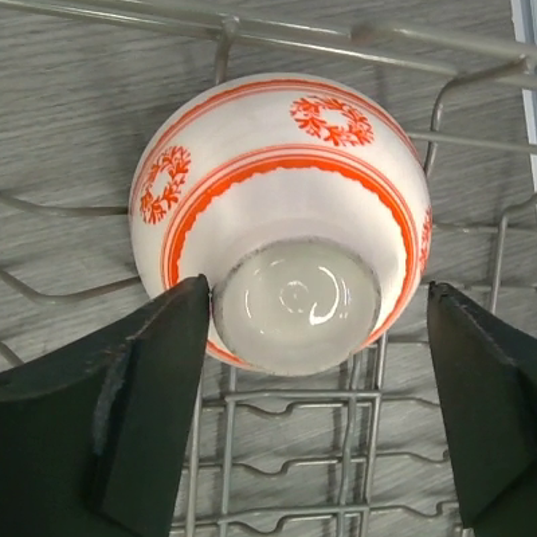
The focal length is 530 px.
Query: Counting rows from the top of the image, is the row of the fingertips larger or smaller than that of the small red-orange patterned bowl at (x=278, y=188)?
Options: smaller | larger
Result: larger
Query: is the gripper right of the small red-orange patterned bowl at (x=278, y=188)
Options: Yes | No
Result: Yes
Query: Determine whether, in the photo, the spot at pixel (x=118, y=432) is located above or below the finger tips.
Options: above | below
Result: below
